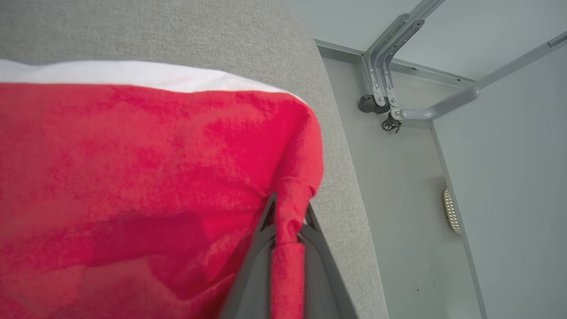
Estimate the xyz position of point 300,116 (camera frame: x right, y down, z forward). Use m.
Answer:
(0.011, -0.040, 0.143)

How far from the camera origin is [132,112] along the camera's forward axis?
0.381 ft

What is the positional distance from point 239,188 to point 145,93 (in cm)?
7.6

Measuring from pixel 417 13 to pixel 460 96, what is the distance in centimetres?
28.9

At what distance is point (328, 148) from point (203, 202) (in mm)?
122

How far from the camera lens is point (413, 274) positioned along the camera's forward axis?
26.06 inches

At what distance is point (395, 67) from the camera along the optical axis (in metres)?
0.876

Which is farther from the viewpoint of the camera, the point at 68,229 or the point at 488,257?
the point at 488,257

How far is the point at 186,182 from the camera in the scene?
11.6cm

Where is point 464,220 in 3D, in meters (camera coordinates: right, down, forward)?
(0.572, 0.136, 0.678)

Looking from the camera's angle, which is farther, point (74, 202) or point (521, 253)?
point (521, 253)

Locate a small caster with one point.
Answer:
(388, 125)

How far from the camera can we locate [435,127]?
774 mm

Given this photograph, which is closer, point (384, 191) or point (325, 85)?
point (325, 85)

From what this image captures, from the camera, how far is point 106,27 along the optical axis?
5.48 inches

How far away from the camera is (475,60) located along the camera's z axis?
88.8cm

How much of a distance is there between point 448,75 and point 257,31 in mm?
1141

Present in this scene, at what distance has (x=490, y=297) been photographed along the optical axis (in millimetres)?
589
